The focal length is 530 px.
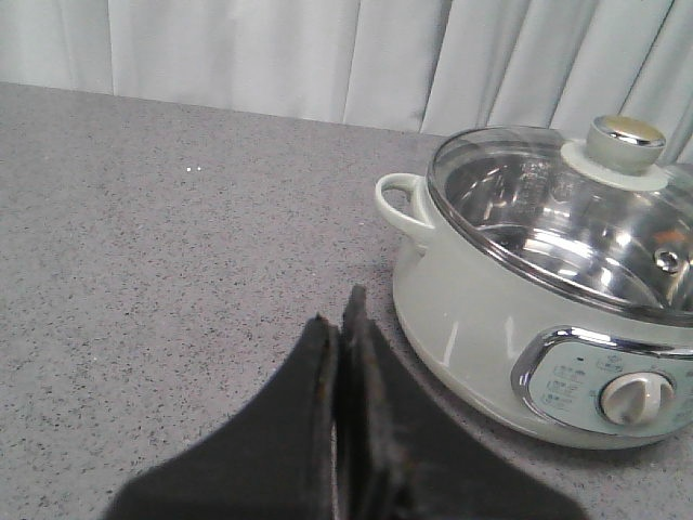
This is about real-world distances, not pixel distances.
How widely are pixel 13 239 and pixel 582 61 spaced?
28.11 inches

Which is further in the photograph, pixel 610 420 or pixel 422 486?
pixel 610 420

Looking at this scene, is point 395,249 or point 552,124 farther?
point 552,124

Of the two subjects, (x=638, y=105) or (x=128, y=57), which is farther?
(x=638, y=105)

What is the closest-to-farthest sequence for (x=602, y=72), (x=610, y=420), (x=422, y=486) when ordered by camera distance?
(x=422, y=486) < (x=610, y=420) < (x=602, y=72)

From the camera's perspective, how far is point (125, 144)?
0.626 m

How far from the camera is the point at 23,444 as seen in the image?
1.038ft

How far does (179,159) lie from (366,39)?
0.289m

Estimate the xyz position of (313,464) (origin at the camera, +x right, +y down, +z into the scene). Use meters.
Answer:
(-0.004, 0.028, 0.065)

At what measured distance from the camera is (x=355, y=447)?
9.1 cm

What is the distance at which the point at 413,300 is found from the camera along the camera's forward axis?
38.1 cm

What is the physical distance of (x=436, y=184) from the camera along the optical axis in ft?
1.198

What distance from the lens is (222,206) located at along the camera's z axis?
1.811ft

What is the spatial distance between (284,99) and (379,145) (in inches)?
5.95

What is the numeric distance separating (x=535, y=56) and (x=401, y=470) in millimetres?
760

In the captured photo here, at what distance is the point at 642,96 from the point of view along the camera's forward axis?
76.9 cm

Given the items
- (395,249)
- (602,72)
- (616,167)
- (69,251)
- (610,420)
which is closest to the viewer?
(610,420)

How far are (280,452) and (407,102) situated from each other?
72.8cm

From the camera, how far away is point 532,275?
299 millimetres

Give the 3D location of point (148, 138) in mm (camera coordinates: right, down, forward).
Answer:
(-241, -119, 649)

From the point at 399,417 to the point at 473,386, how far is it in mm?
289

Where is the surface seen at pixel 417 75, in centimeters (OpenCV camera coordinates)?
(9.6, -22.1, 73.2)

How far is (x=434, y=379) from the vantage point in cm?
40.2
